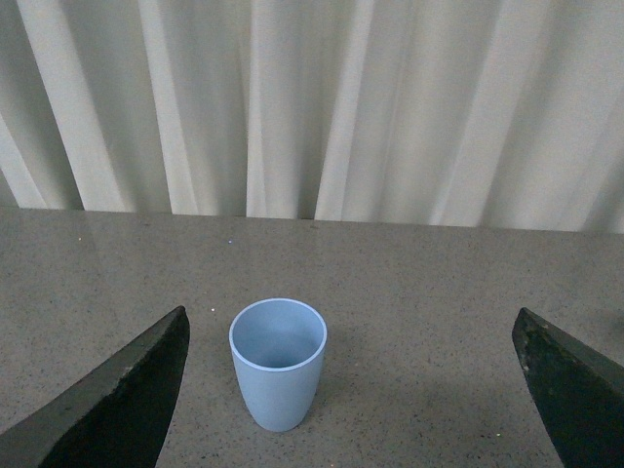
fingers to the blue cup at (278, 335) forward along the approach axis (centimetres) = 20
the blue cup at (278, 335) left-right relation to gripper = left
